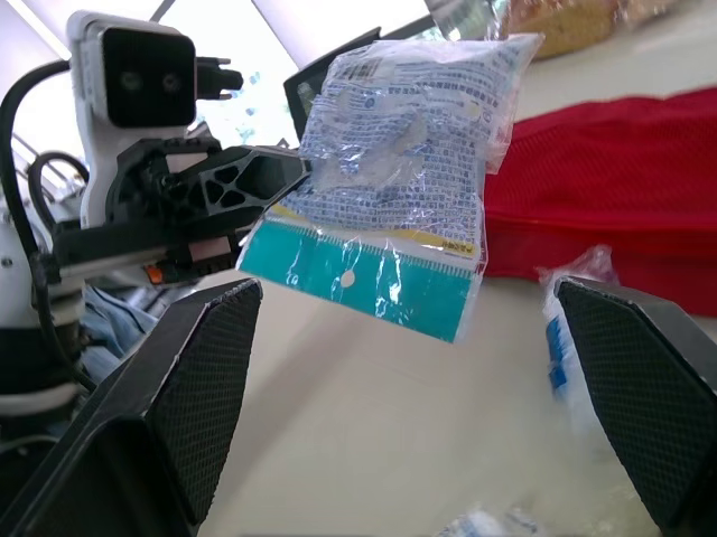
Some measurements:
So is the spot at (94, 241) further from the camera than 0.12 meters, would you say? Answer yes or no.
Yes
